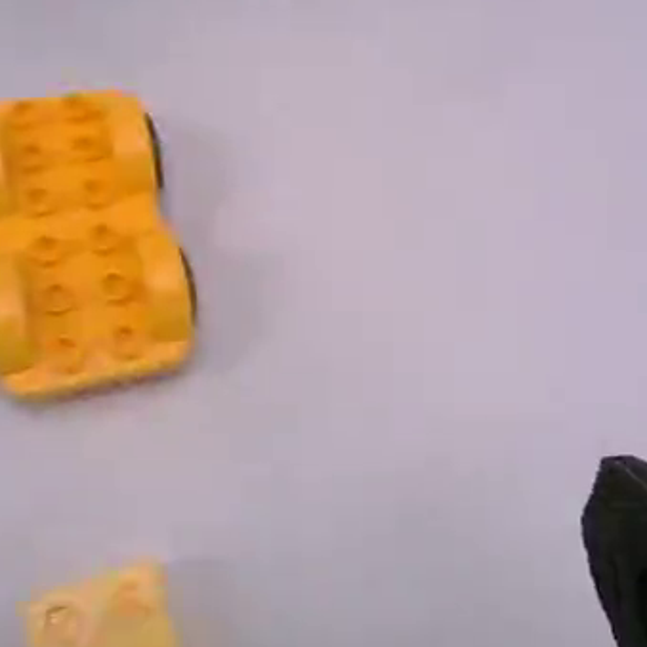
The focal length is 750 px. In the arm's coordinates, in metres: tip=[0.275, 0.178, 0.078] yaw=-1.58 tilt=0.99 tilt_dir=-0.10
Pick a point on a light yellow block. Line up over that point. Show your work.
Light yellow block: pixel (105, 626)
Going straight down, the gripper lands at: (176, 585)
Error right in the picture ~ -0.017 m
Error up in the picture ~ -0.010 m
Picture right, in the arm's axes = (cos(yaw), sin(yaw)) = (cos(-1.58), sin(-1.58)) = (-0.009, -1.000)
Picture up, in the arm's axes = (-sin(yaw), cos(yaw)) = (1.000, -0.009)
Move = error right * picture right + error up * picture up = -0.017 * (-0.009, -1.000) + (-0.010) * (1.000, -0.009) = (-0.010, 0.017) m
Goal = tip + move = (0.275, 0.178) + (-0.010, 0.017) = (0.265, 0.195) m
Distance to move = sqrt((-0.010)**2 + 0.017**2) = 0.01972 m
Lined up to begin with (within 0.02 m)? 0.01972 < 0.02, so yes
